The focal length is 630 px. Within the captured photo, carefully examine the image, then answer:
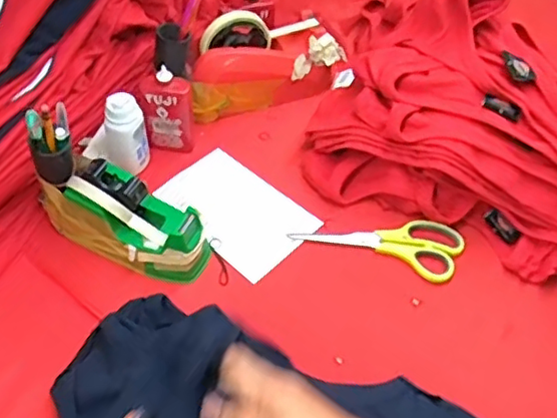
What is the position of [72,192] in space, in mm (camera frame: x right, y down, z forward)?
(-204, -16, 618)

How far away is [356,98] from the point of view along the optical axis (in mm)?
699

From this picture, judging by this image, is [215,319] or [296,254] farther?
[296,254]

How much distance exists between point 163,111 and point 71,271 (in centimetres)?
20.3

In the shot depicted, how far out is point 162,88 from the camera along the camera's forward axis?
68.4 cm

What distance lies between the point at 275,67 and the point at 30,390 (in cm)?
45.3

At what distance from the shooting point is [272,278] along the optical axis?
658 mm

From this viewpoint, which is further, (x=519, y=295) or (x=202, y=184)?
(x=202, y=184)

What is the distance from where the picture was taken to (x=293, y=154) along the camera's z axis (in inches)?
29.53

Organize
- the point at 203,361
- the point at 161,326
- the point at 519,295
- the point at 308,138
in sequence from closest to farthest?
the point at 203,361 → the point at 161,326 → the point at 519,295 → the point at 308,138

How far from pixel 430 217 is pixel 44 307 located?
1.374 feet

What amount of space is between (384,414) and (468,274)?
207 millimetres

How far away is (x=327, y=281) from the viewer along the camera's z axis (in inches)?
25.82

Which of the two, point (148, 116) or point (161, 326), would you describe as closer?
point (161, 326)

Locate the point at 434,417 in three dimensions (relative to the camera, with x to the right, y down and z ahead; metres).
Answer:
(0.130, 0.174, 0.536)

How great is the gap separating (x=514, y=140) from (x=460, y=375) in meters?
0.246

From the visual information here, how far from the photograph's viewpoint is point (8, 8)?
63.2 cm

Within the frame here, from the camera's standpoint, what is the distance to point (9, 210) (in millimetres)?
652

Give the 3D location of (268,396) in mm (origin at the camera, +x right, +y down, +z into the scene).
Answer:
(-7, 142, 483)

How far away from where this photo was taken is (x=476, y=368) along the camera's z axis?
615 mm

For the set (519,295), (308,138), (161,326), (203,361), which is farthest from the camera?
(308,138)

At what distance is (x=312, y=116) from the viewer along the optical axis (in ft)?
2.422

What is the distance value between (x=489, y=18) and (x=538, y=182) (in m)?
0.209
